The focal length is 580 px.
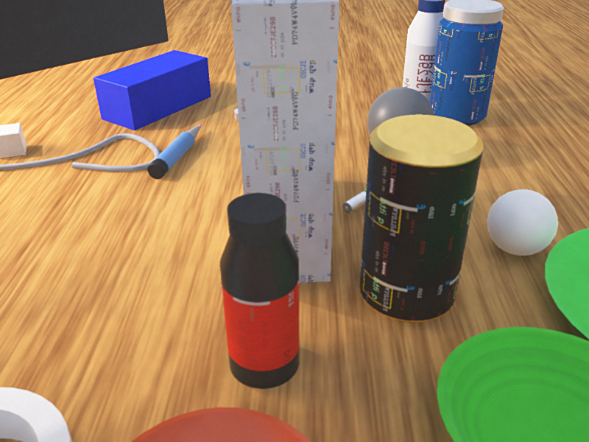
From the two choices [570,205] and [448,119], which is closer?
[448,119]

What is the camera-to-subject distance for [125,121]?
0.646 meters

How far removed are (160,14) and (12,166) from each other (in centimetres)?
24.7

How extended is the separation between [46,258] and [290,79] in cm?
24.5

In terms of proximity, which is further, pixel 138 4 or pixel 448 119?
pixel 138 4

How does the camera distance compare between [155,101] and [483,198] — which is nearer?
[483,198]

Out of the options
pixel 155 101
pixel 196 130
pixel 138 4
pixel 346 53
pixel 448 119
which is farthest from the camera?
pixel 346 53

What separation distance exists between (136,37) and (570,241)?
0.352 metres

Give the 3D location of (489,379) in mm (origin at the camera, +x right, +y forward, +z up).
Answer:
(111, 329, -90)

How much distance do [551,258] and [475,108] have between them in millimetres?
270

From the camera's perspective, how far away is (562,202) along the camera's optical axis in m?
0.508

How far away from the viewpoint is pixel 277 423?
28.4 cm

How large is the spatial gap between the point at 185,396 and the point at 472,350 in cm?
16.6

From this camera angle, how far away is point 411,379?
0.340m

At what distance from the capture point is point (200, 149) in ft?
1.983

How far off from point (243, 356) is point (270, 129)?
13.5 centimetres

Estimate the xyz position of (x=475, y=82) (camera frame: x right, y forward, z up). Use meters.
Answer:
(0.193, 0.616, 0.147)

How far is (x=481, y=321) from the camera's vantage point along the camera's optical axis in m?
0.382

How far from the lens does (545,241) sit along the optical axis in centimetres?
41.8

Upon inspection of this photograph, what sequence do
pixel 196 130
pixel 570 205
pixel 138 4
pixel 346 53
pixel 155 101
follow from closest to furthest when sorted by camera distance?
1. pixel 138 4
2. pixel 570 205
3. pixel 196 130
4. pixel 155 101
5. pixel 346 53

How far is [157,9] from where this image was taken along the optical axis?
420mm

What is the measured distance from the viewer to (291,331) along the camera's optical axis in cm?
32.2

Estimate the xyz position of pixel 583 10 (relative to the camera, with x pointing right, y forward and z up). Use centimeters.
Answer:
(54.8, 109.6, 39.9)
